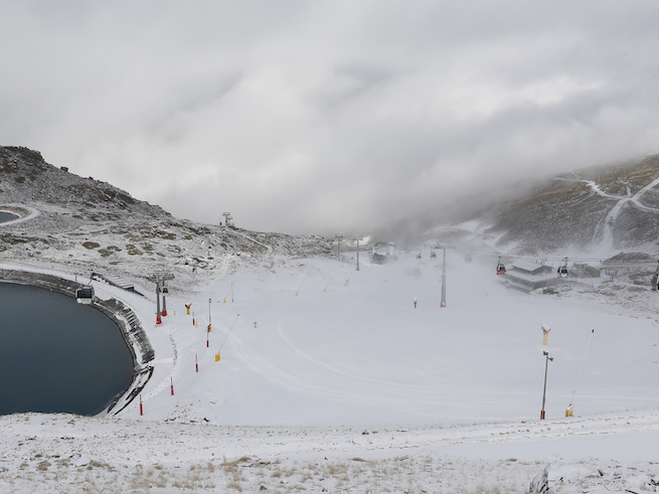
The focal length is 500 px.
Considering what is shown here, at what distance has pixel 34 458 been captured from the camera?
47.1 ft

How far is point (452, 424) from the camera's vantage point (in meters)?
24.3

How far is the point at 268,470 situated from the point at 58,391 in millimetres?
25451

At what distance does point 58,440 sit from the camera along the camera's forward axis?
1814 centimetres

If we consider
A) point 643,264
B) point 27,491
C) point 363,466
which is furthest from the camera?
point 643,264

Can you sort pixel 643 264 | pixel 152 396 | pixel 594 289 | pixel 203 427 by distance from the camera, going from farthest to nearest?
pixel 643 264
pixel 594 289
pixel 152 396
pixel 203 427

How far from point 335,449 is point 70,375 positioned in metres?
26.0

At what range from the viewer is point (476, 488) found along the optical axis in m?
11.7

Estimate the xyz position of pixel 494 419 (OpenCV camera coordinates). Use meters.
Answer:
(8.32, 8.98, 26.80)

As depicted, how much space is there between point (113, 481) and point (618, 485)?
1100 cm

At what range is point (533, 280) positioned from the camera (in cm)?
7711

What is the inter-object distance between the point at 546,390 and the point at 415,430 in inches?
539

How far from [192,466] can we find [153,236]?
66.0 metres

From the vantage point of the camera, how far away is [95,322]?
45.9 meters

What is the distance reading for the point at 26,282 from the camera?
54.9 m

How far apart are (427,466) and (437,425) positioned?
10.1 metres

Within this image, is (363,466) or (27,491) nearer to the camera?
(27,491)

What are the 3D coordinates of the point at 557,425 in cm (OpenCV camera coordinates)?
(920, 738, 2156)

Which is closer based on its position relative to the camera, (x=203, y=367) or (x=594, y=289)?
(x=203, y=367)

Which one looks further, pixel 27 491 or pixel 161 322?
pixel 161 322

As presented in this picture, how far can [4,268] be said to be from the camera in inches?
2212

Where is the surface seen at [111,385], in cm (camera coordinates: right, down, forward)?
(-1591, 1005, 3402)

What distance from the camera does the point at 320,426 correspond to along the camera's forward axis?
24.9 meters
